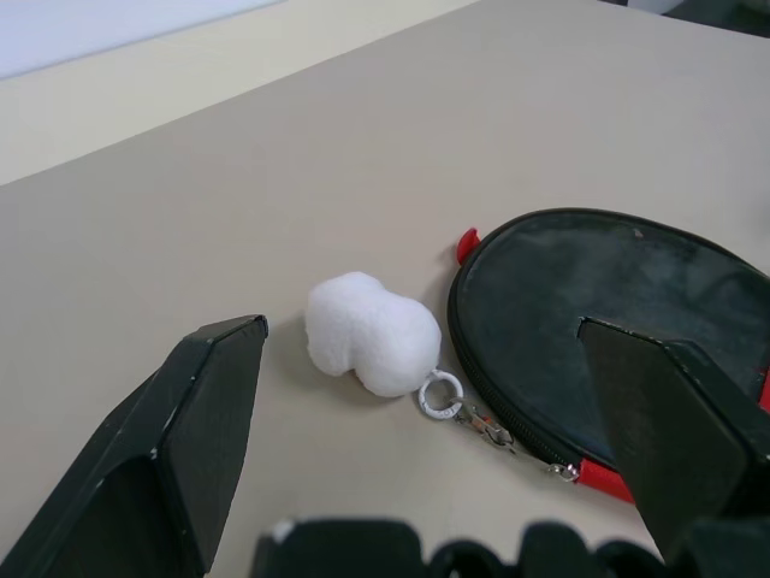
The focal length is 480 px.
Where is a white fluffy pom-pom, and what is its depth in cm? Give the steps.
Location: (367, 330)
Endpoints: (306, 307), (437, 362)
Size in pixels = sqrt((437 - 306)**2 + (362 - 307)**2) = 142 px
Actual size ~ 6.3 cm
Depth = focal length * actual size / size in pixels = 480 * 6.3 / 142 = 21.3 cm
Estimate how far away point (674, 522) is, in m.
0.071
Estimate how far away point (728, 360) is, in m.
0.225
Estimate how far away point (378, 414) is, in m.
0.213
